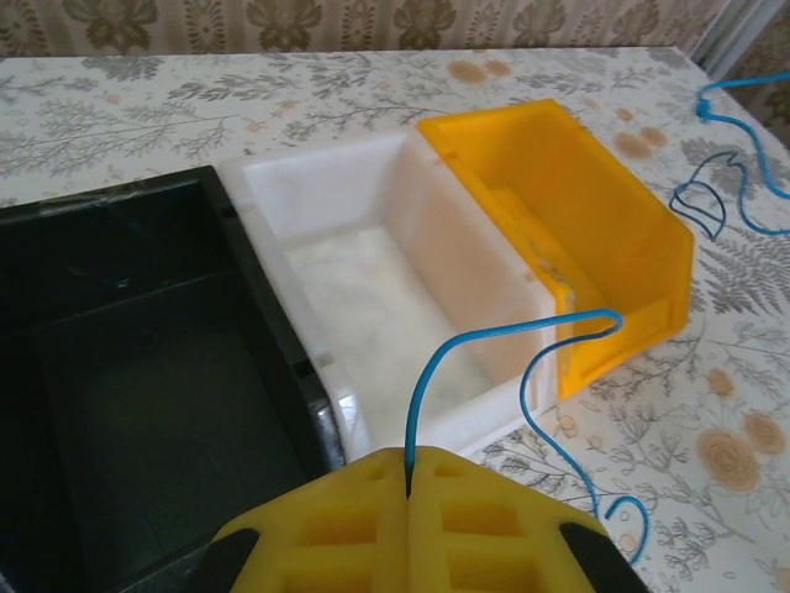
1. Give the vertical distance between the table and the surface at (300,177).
The surface at (300,177) is 2.7 inches above the table.
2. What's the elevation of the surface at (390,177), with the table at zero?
Relative to the table, the height of the surface at (390,177) is 2.1 inches.
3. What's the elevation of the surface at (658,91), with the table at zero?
The surface at (658,91) is 0.0 inches above the table.
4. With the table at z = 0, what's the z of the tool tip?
To bring its tips level with the table, the hand must descend 6.5 inches.
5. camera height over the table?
The lens's height over the table is 10.2 inches.
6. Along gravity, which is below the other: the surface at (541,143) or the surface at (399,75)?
Of the surface at (541,143) and the surface at (399,75), the surface at (399,75) is lower.
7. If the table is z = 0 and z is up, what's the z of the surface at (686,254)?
Relative to the table, the height of the surface at (686,254) is 2.8 inches.
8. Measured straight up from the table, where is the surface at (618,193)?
Relative to the table, the height of the surface at (618,193) is 2.7 inches.
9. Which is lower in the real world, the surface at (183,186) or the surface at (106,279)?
The one that's lower is the surface at (106,279).
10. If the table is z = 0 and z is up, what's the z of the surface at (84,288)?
The surface at (84,288) is 0.9 inches above the table.
